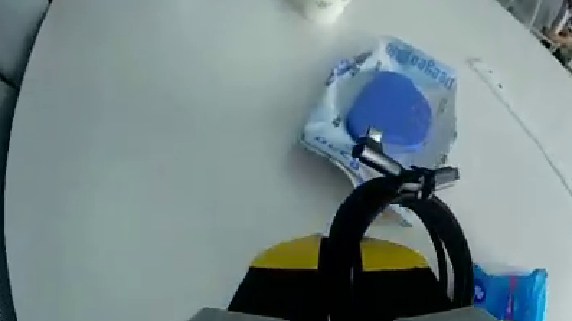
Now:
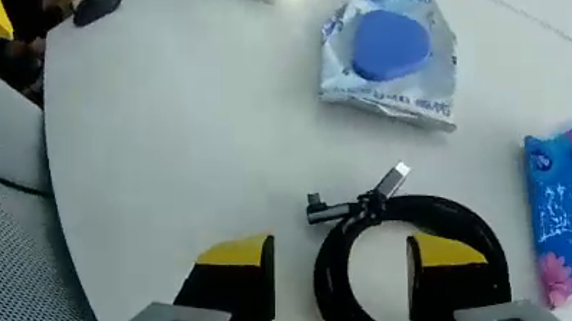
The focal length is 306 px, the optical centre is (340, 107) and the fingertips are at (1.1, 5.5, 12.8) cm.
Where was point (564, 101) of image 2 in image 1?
[526, 240]
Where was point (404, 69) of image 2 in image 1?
[391, 147]
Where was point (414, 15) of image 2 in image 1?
[428, 94]
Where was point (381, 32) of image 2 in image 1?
[387, 98]
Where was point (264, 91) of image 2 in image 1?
[251, 103]
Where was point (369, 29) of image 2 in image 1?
[378, 90]
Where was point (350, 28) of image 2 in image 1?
[364, 78]
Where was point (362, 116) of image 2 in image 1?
[331, 180]
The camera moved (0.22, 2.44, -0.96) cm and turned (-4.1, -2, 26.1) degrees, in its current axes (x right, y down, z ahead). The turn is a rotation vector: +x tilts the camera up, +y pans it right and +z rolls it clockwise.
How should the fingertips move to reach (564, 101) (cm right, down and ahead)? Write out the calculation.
Match in image 1: (526, 240)
Lens distortion: too large to triangulate
Depth: about 25.0 cm
Right of the camera: about 22.7 cm
Down from the camera: about -0.6 cm
From the fingertips = (right, down, depth) - fingertips = (22.7, -0.6, 25.0) - (1.1, 5.5, 12.8) = (21.6, -6.1, 12.2) cm
Would closing now pinch that exact spot? no
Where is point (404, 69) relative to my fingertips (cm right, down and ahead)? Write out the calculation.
Match in image 1: (391, 147)
Lens distortion: small
Without the rotation = (391, 147) rotated by (4.1, 2, -26.1) degrees = (409, 97)
Shift in y = 97 - 69 = 28 px
Pixels from centre = 97 - 107 = -10 px
Depth = (focal length * move down - pixels from centre * move ahead) / shift = (306 * 2.44 - (-10) * (-0.96)) / 28 = (746.64 - 9.6) / 28 = 737.04 / 28 = 26.3 cm
Right of the camera = (x - centre x) * depth / focal length = (404 - 340) * 26.3 / 306 = 5.5 cm
Down from the camera = (y - centre y) * depth / focal length = (69 - 107) * 26.3 / 306 = -3.3 cm
From the fingertips = (right, down, depth) - fingertips = (5.5, -3.3, 26.3) - (1.1, 5.5, 12.8) = (4.4, -8.8, 13.5) cm
Would closing now pinch that exact spot? no
